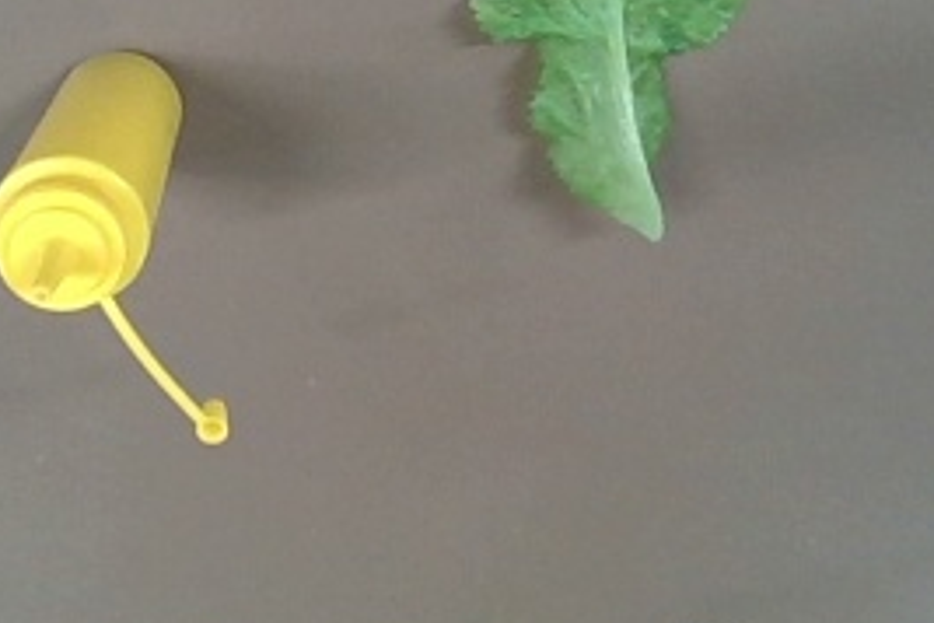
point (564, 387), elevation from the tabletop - 0.0 cm
